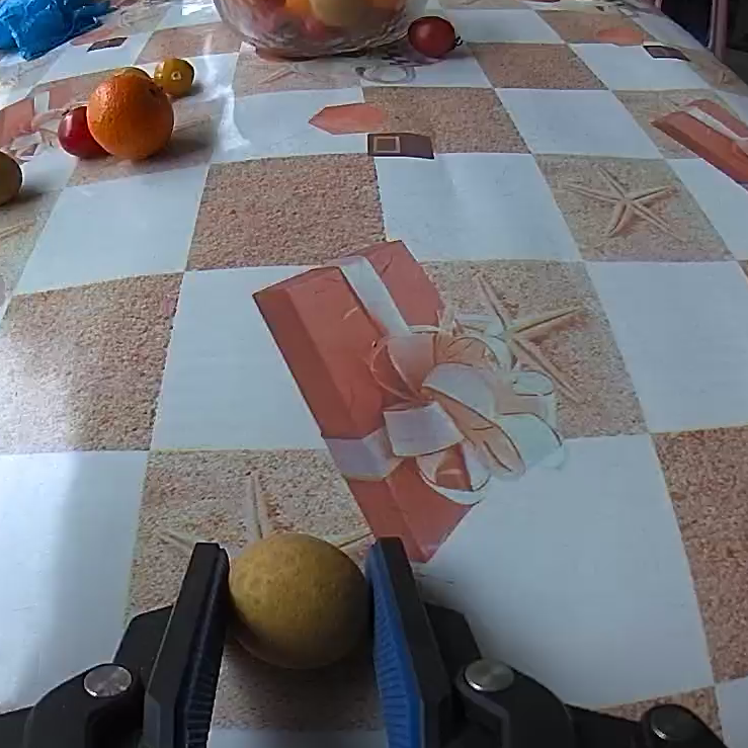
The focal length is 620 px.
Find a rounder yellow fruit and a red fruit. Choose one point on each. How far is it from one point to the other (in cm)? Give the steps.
Rounder yellow fruit: pixel (300, 599), depth ≈ 10.3 cm
Red fruit: pixel (75, 134), depth ≈ 23.6 cm
Offset across the image ≈ 17.6 cm
Depth offset = 23.6 - 10.3 = 13.3 cm
Distance = √(offset across the image² + depth offset²) = √(17.6² + 13.3²) = 22.1 cm
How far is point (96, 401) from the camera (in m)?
0.162
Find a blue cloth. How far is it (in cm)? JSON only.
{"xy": [35, 14], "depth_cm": 35.5}
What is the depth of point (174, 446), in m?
0.151
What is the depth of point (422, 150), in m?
0.222
